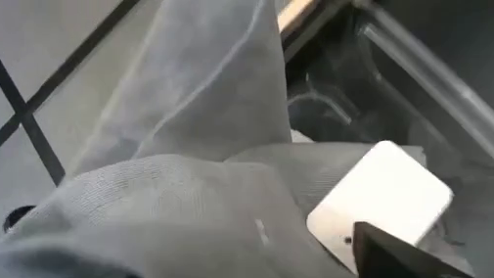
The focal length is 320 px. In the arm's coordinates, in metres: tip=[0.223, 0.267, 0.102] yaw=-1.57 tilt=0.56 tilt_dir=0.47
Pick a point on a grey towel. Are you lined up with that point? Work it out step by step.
Grey towel: at (202, 225)
Where the gripper would land: (301, 234)
Error right in the picture ≈ -0.022 m
Error up in the picture ≈ 0.003 m
Picture right, in the arm's axes = (cos(yaw), sin(yaw)) = (cos(-1.57), sin(-1.57)) = (0.001, -1.000)
Picture up, in the arm's axes = (-sin(yaw), cos(yaw)) = (1.000, 0.001)
Move = error right * picture right + error up * picture up = -0.022 * (0.001, -1.000) + 0.003 * (1.000, 0.001) = (0.003, 0.022) m
Target = tip + move = (0.223, 0.267) + (0.003, 0.022) = (0.226, 0.289) m
Length of the move = sqrt(0.003^2 + 0.022^2) = 0.022 m
Lined up (within 0.02 m)? 0.022 >= 0.02, so no
